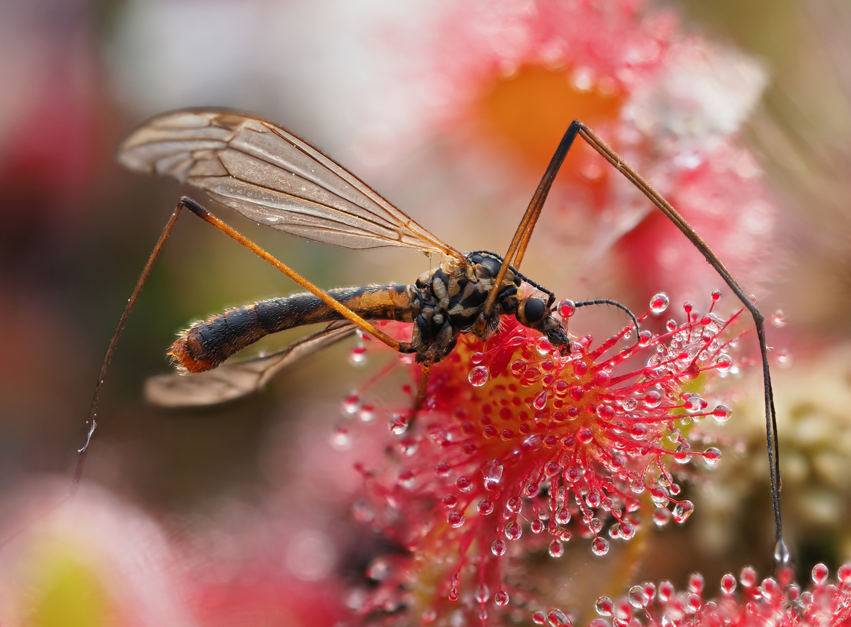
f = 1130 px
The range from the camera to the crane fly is 34 millimeters.
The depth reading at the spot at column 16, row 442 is 41 millimeters.
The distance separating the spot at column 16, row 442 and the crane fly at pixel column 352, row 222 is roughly 16 millimeters.
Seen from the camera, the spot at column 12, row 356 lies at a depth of 43 millimeters.
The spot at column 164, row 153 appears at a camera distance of 34 millimeters.
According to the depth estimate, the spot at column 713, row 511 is 32 millimeters from the camera.
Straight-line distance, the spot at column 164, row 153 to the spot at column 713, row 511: 19 millimeters.
